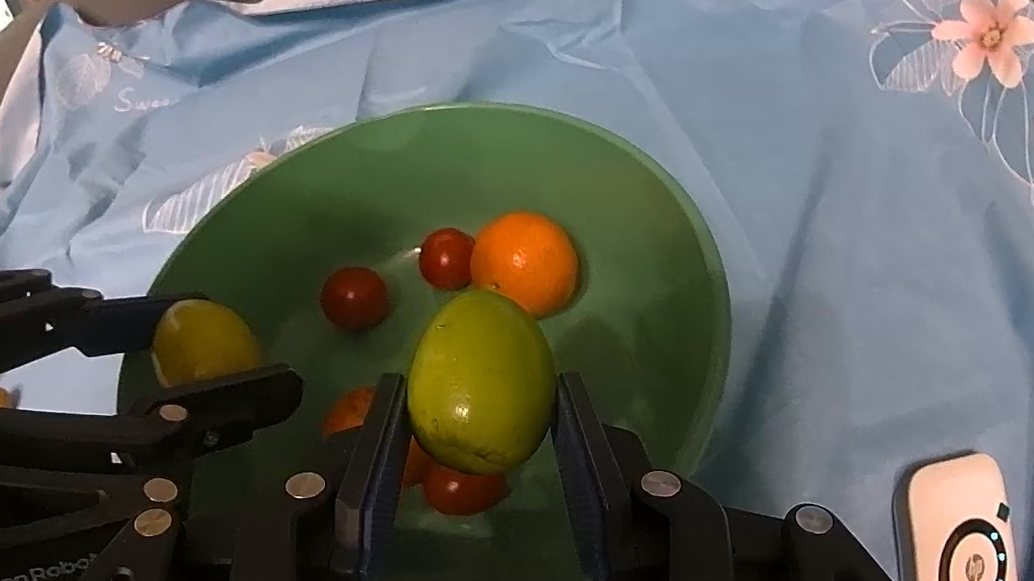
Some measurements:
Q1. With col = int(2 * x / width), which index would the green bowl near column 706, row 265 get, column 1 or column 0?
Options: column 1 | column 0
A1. column 1

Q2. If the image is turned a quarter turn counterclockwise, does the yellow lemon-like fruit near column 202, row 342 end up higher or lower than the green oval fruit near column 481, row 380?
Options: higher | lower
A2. lower

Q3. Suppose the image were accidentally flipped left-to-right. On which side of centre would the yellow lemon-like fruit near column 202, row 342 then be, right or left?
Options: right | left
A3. right

